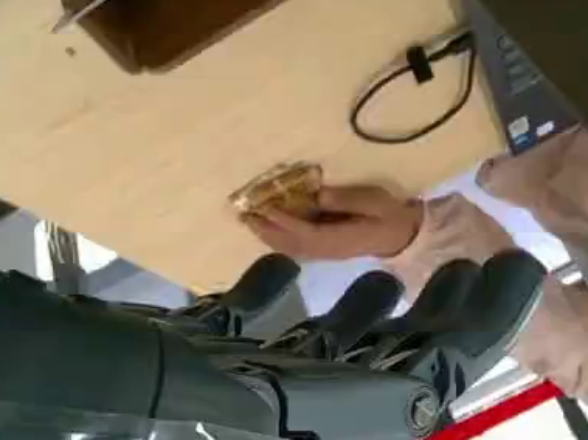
How far from the camera would you say the spot at pixel x=401, y=233 is? Reply in plain English.

About 56.5 cm from the camera.

Is the spot at pixel x=584, y=434 set back farther from the camera than the spot at pixel x=259, y=78?

yes

How far is the spot at pixel x=11, y=92 from where the picture was taken? Reply in plain English.

About 36.8 cm.

